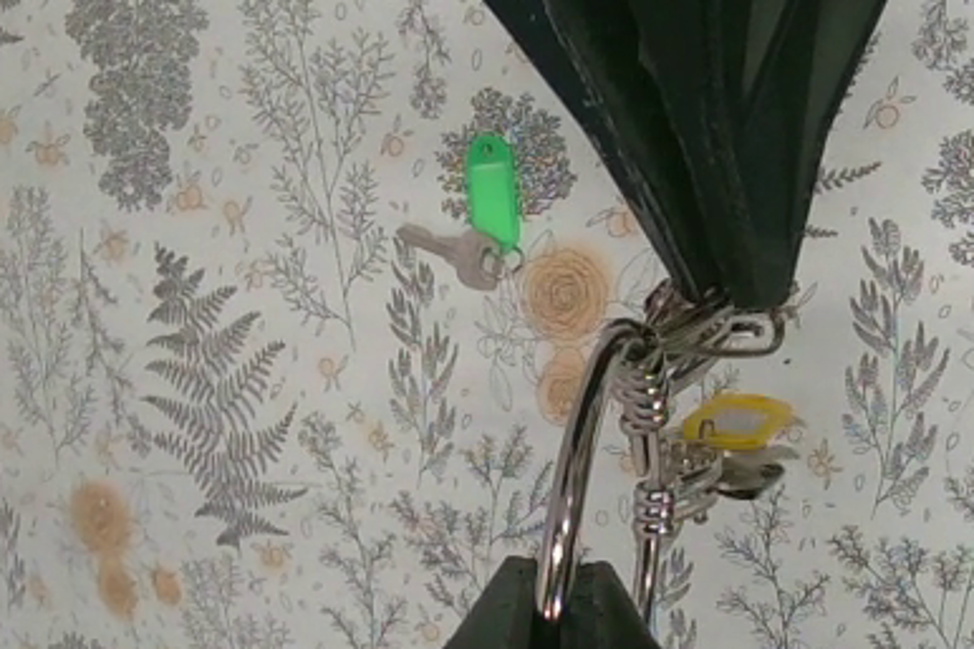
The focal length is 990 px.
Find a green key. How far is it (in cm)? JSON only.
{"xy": [493, 175], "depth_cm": 40.5}
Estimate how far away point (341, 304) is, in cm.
45.1
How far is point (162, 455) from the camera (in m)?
0.52
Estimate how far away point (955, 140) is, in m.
0.34
